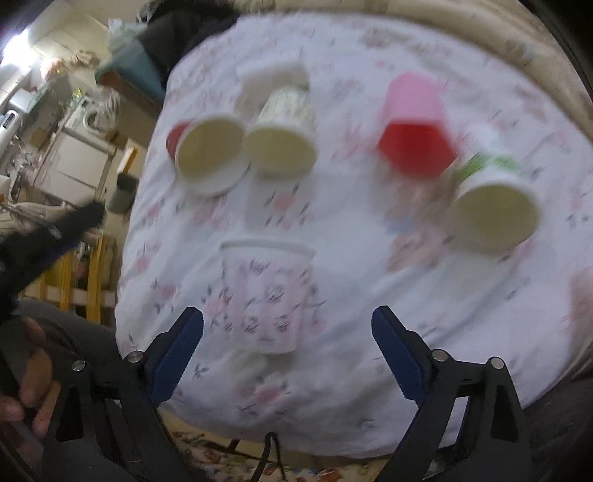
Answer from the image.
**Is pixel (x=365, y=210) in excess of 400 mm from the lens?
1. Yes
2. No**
2. No

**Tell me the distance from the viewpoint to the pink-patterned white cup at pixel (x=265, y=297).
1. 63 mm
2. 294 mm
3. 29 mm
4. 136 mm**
4. 136 mm

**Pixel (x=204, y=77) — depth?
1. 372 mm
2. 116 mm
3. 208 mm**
1. 372 mm

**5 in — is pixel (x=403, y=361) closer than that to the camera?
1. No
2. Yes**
2. Yes

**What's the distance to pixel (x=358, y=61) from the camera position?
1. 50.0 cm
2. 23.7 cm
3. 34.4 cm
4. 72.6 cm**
2. 23.7 cm

